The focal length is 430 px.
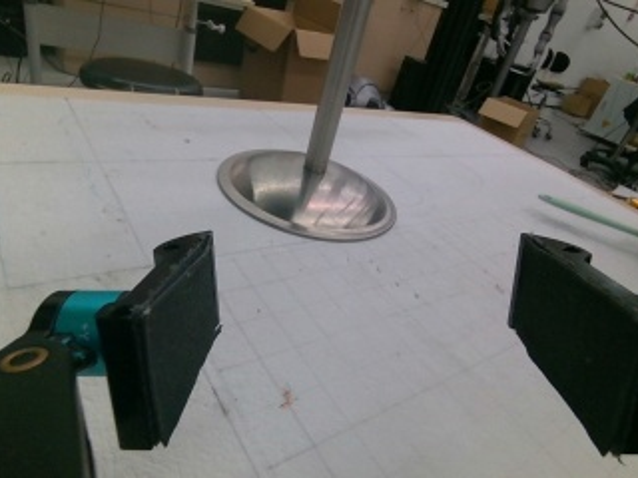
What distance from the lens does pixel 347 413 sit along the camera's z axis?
0.617 ft

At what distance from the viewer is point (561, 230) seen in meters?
0.43

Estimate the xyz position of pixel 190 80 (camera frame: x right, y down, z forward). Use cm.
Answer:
(-36.8, -45.5, 124.0)

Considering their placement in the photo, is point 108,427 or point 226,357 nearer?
point 108,427

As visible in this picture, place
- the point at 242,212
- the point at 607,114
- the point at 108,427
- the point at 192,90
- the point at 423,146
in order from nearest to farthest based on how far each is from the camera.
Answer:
the point at 108,427 → the point at 242,212 → the point at 423,146 → the point at 192,90 → the point at 607,114

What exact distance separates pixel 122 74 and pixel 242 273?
3.576 ft

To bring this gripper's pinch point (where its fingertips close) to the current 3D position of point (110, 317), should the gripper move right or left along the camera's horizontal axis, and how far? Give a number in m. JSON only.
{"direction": "left", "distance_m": 0.042}

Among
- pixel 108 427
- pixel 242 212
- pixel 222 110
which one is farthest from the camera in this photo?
pixel 222 110

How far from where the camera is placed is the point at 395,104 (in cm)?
325.4

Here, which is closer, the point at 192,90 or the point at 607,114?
the point at 192,90

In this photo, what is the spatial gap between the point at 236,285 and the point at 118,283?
0.195 ft

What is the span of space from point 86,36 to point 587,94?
4038mm

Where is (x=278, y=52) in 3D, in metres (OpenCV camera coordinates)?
(-0.208, -0.950, 2.200)

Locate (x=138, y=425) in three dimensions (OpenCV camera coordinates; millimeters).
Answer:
(-29, 30, 69)

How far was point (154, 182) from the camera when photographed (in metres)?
0.31

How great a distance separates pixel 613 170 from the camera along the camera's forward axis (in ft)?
10.80

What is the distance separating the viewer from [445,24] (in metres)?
1.43

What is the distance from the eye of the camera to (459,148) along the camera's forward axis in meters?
0.59

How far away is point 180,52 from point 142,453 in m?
2.04

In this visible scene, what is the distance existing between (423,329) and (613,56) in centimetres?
443.6

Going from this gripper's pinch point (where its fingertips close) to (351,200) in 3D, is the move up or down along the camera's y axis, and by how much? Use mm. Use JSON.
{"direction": "up", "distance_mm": 39}

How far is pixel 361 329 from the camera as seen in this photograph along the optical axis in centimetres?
23.6

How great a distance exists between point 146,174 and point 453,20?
4.587 feet

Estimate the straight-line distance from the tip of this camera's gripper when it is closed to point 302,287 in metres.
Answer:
0.14

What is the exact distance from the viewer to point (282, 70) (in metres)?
2.20

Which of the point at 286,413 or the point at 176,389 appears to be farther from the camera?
the point at 286,413

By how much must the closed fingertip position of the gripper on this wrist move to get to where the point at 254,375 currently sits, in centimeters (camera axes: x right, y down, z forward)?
(-3.9, 5.3, 7.9)
